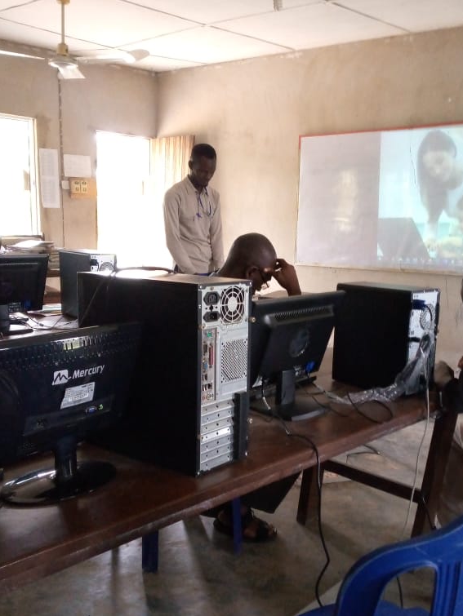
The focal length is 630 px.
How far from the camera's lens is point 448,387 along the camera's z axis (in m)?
2.02

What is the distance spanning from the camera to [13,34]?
5186mm

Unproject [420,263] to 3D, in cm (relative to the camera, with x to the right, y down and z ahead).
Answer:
(139, -33, 459)

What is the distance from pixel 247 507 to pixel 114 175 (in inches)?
205

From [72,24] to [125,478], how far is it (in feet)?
13.8

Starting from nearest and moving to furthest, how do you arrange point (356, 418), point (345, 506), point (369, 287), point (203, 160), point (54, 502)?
point (54, 502) < point (356, 418) < point (369, 287) < point (345, 506) < point (203, 160)

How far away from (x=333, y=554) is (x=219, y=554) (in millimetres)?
456

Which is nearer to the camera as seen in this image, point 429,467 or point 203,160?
point 429,467

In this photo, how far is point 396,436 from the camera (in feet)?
12.6

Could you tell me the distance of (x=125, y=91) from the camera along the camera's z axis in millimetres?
6181

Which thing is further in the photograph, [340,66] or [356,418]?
[340,66]

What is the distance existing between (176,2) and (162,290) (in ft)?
10.9

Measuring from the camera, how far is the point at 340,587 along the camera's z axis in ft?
2.74

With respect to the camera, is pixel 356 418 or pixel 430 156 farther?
pixel 430 156

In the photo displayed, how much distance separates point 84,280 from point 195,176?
2832mm

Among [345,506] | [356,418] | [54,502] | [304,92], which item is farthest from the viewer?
[304,92]

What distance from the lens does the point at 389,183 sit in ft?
15.6

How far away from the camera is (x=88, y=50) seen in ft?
18.2

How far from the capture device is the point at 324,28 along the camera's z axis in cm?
459

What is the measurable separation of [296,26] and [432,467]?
3.42 m

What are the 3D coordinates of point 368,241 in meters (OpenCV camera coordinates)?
(1.07, -0.51, 4.90)

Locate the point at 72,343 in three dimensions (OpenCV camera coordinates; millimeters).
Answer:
(-317, 73, 1276)

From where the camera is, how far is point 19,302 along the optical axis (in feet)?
10.2
